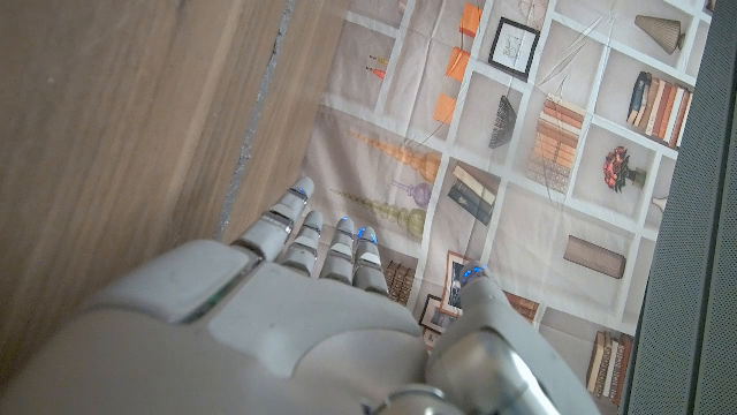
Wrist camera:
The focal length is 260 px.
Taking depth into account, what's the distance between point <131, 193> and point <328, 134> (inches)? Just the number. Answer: 15.6
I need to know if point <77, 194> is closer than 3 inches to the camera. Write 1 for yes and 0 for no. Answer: 0
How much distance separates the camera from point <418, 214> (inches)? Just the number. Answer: 20.4
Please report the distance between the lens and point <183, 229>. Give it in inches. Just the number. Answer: 7.1
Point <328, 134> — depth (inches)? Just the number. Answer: 19.7
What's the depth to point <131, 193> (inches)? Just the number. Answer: 5.1
